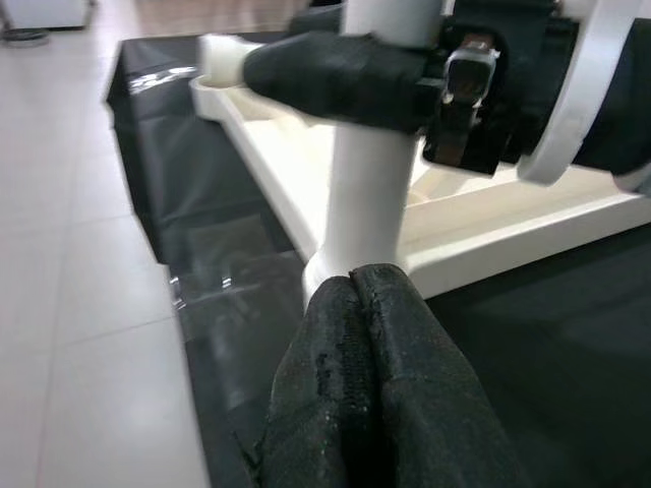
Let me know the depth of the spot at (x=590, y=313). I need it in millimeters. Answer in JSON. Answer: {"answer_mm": 273}
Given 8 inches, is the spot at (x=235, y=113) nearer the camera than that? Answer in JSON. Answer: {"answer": false}
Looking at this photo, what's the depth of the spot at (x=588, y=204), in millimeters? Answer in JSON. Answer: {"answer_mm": 304}
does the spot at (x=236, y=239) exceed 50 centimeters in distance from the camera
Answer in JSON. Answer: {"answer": false}
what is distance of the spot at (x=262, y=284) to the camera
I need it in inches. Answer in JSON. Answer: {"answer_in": 10.7}
